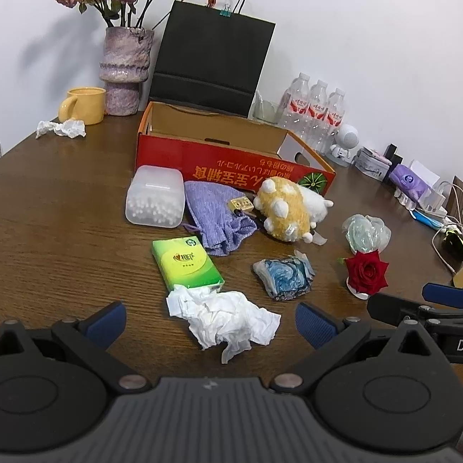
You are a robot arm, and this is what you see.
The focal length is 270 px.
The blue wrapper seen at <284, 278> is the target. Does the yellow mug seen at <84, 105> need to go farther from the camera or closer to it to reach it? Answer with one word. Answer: closer
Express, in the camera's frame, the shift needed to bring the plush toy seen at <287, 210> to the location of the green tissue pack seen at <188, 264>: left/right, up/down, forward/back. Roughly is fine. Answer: 11 centimeters to the left, 6 centimeters down, 7 centimeters back
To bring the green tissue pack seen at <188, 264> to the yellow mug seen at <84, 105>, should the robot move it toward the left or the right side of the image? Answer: left
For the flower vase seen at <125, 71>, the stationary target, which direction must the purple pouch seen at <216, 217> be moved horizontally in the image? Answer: left
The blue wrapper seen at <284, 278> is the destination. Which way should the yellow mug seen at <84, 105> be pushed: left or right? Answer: right
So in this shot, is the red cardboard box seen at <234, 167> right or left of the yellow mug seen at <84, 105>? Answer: right
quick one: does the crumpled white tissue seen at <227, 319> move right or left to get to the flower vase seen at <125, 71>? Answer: left
